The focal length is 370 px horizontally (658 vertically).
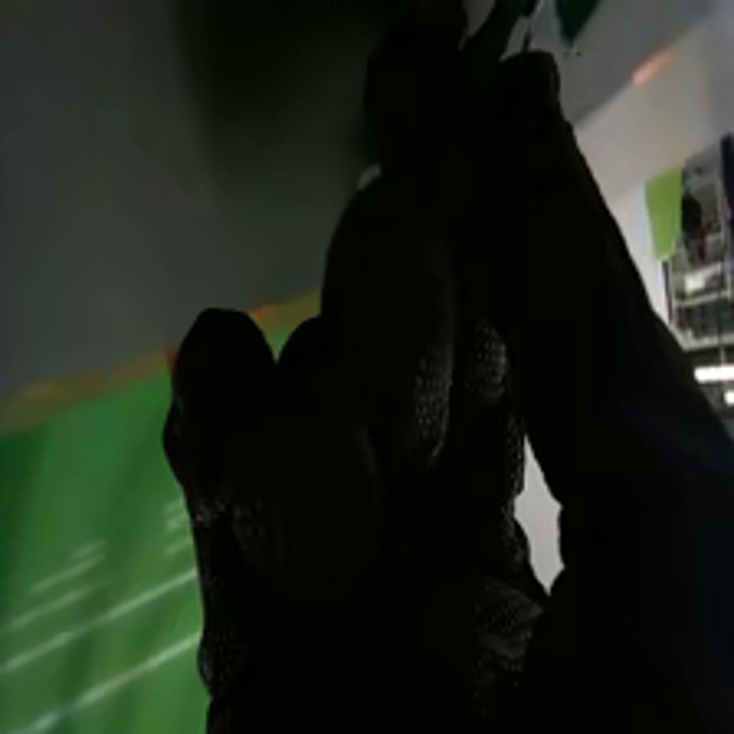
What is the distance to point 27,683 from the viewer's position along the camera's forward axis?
103.7 cm

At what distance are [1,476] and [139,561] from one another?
14.61 inches

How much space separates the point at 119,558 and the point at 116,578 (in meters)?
0.03

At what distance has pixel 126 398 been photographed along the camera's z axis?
44.48 inches

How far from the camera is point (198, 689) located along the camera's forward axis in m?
1.20

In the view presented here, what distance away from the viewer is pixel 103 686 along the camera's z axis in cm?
110.3

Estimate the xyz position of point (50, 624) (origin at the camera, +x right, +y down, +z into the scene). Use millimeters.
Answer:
(-922, 422, 1059)

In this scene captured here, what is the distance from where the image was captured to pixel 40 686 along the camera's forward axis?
104.8cm

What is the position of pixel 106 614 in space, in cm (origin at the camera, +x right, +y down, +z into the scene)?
(-79.9, 42.6, 111.0)

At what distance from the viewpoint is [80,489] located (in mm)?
1089

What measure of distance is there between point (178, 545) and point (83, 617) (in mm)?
271

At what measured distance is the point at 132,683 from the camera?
3.716ft

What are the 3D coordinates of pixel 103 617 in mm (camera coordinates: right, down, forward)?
(-806, 430, 1106)

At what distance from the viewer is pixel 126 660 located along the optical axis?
3.698ft

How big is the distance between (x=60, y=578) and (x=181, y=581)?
1.052 ft

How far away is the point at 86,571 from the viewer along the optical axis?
109.3 centimetres
